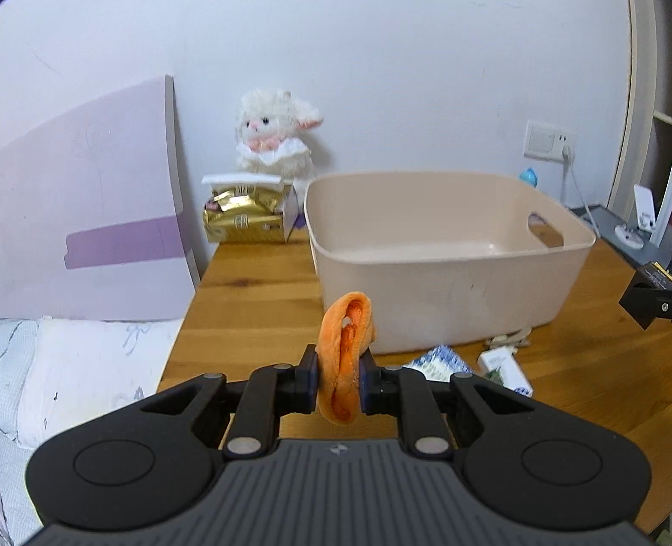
- distance camera to the point at column 535, row 128: 23.9 inches
- camera proximity the point at column 330, row 30 vs the point at column 463, row 354: The point at column 463, row 354
- the point at column 386, row 220 depth (from camera): 16.6 inches
- distance the point at column 554, row 151 to the point at column 463, row 354: 26.6 inches
- the point at column 325, row 190 depth value: 15.0 inches
- closer to viewer the point at column 554, row 151 vs the point at column 585, row 283: The point at column 585, row 283
- direct distance the point at column 585, row 283–the point at column 325, row 190: 16.1 inches
